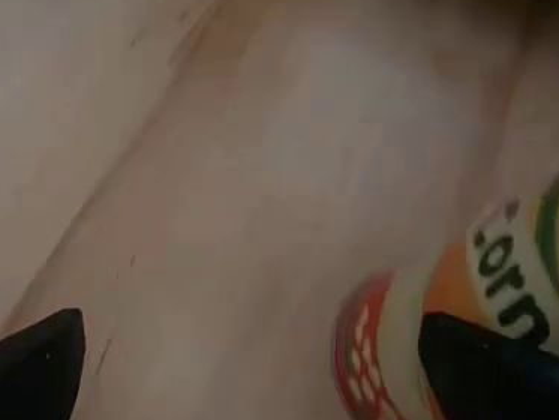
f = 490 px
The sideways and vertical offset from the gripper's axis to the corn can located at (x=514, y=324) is 5 centimeters right and 1 centimeter up.
